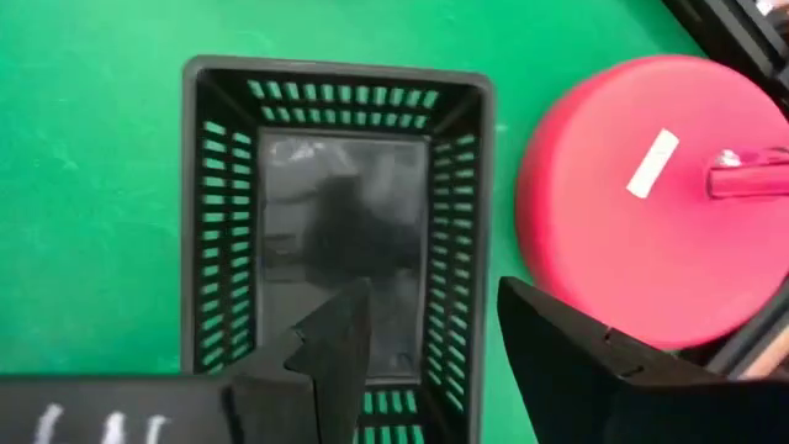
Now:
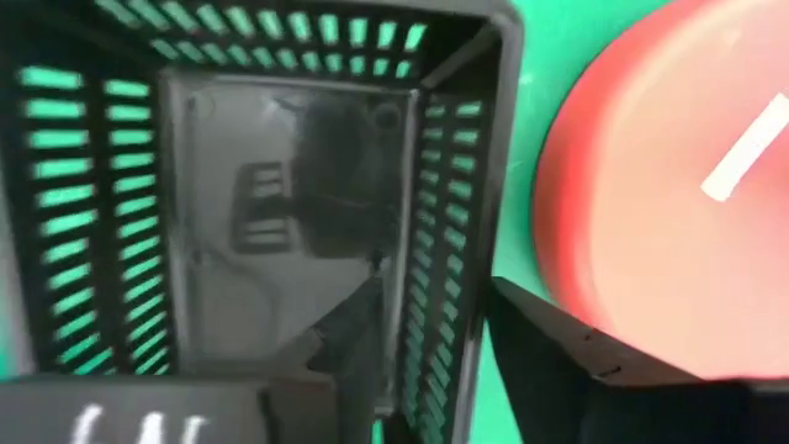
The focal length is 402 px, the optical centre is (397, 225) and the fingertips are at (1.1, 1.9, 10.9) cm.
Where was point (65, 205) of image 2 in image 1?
[212, 218]
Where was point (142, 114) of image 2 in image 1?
[247, 155]
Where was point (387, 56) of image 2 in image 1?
[411, 113]
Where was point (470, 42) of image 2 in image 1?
[462, 101]
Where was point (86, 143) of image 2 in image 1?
[223, 169]
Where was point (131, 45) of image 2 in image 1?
[247, 110]
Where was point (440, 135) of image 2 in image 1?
[447, 166]
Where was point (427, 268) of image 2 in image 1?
[442, 272]
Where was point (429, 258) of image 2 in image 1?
[444, 264]
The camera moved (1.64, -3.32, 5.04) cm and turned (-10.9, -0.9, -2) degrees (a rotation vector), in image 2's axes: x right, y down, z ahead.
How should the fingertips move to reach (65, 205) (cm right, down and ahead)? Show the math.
Same point in image 1: (212, 218)
Lens distortion: small
With the camera's turn undone = (212, 218) rotated by (10.9, 0.9, 2) degrees = (217, 134)
Shift in x = 217 - 65 = 152 px
Pixels from centre = 217 - 397 = -180 px
Depth = (focal length * move right - pixels from centre * move ahead) / shift = (402 * 1.64 - (-180) * 5.04) / 152 = (659.28 - (-907.2)) / 152 = 1566.48 / 152 = 10.3 cm
Right of the camera = (x - centre x) * depth / focal length = (65 - 397) * 10.3 / 402 = -8.5 cm
Down from the camera = (y - centre y) * depth / focal length = (205 - 225) * 10.3 / 402 = -0.5 cm
Offset = (right, down, depth) - fingertips = (-8.5, -0.5, 10.3) - (1.1, 1.9, 10.9) = (-9.6, -2.4, -0.6) cm
If I closed now, would that point be between the fingertips? no
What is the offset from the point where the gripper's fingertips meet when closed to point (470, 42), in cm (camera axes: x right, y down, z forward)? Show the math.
Same point in image 1: (462, 101)
Lens distortion: small
With the camera's turn undone = (462, 101) rotated by (10.9, 0.9, 2) degrees = (480, 13)
Shift in y = 13 - 42 = -29 px
Pixels from centre = 13 - 225 = -212 px
Depth = (focal length * move down - pixels from centre * move ahead) / shift = (402 * (-3.32) - (-212) * 5.04) / (-29) = (-1334.64 - (-1068.48)) / (-29) = -266.16 / (-29) = 9.2 cm
Right of the camera = (x - centre x) * depth / focal length = (470 - 397) * 9.2 / 402 = 1.7 cm
Down from the camera = (y - centre y) * depth / focal length = (42 - 225) * 9.2 / 402 = -4.2 cm
Offset = (right, down, depth) - fingertips = (1.7, -4.2, 9.2) - (1.1, 1.9, 10.9) = (0.6, -6.1, -1.7) cm
If I closed now, would that point be between the fingertips? no
